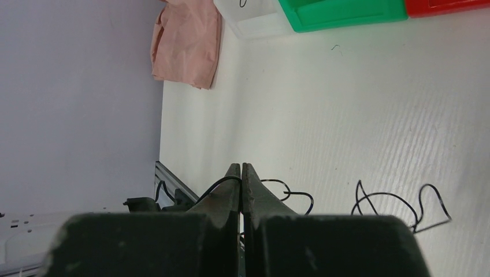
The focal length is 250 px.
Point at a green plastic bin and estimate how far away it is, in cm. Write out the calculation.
Position in the image: (312, 14)
Endpoints: (286, 16), (407, 16)
Size in the image = 407 - 286 = 121 px
Physical size ~ 11.9 cm
Depth = focal length * physical size / size in the image = 250 * 11.9 / 121 = 24.6 cm
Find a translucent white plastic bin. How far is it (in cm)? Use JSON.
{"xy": [258, 20], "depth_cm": 32.3}
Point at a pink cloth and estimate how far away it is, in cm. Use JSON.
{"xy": [184, 53], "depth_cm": 57.6}
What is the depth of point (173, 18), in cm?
64.1
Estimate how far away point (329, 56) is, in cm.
28.5
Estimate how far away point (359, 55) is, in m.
0.256
